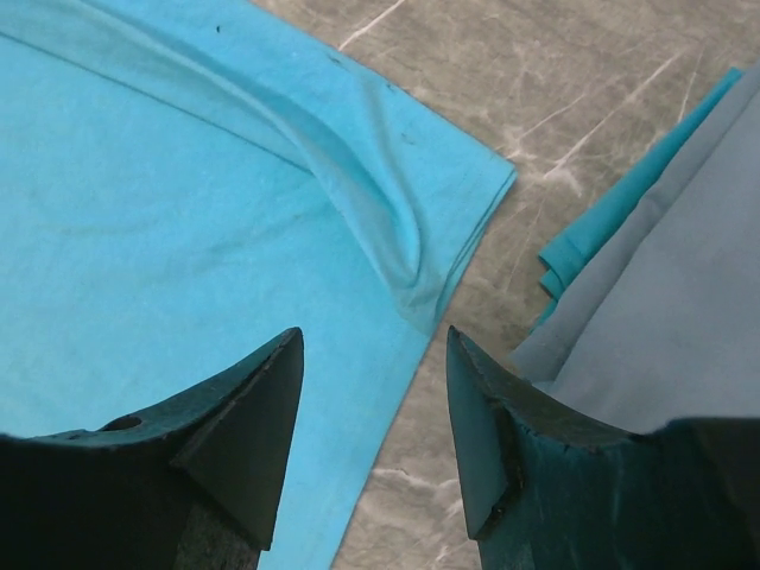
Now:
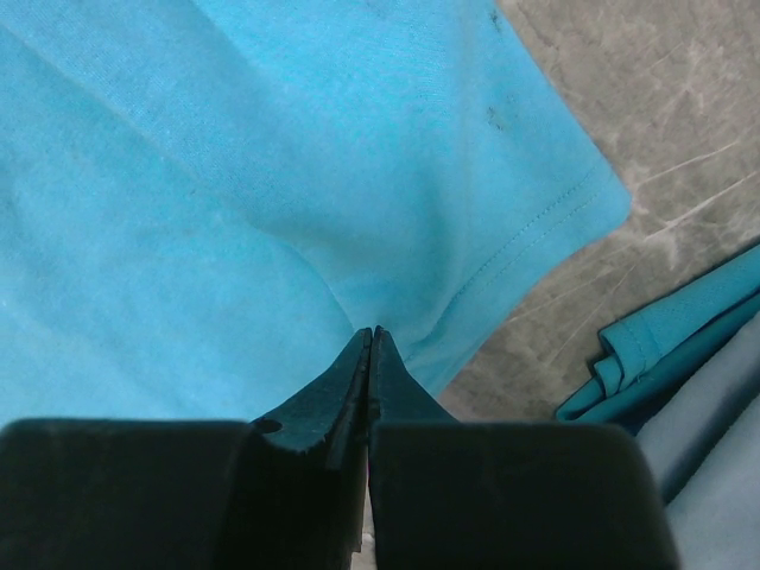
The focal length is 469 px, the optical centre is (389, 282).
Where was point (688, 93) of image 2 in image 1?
[526, 73]
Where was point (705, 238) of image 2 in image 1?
[597, 167]
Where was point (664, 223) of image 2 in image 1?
[554, 162]
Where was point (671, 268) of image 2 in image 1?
[579, 195]
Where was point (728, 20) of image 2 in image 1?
[533, 25]
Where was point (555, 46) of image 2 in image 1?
[419, 70]
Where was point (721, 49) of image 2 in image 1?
[537, 42]
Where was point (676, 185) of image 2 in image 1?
[550, 133]
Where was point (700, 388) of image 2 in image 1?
[602, 259]
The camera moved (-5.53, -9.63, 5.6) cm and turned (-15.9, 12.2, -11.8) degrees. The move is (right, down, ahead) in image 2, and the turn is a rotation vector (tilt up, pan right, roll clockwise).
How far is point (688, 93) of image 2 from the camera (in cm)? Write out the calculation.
Same point in image 1: (526, 73)
Lens distortion: small
Without the rotation = (526, 73) rotated by (15.9, -12.2, 11.8) degrees = (495, -63)
Disparity in x = 495 - 688 = -193 px
Pixels from centre = 495 - 389 = 106 px
Depth = (focal length * move right - pixels from centre * move ahead) / disparity = (469 * (-5.53) - 106 * 5.6) / (-193) = (-2593.57 - 593.6) / (-193) = -3187.17 / (-193) = 16.5 cm
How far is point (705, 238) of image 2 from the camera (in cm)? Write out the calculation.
Same point in image 1: (597, 167)
Lens distortion: small
Without the rotation = (597, 167) rotated by (15.9, -12.2, 11.8) degrees = (533, 69)
Disparity in x = 533 - 705 = -172 px
Pixels from centre = 533 - 389 = 144 px
Depth = (focal length * move right - pixels from centre * move ahead) / disparity = (469 * (-5.53) - 144 * 5.6) / (-172) = (-2593.57 - 806.4) / (-172) = -3399.97 / (-172) = 19.8 cm
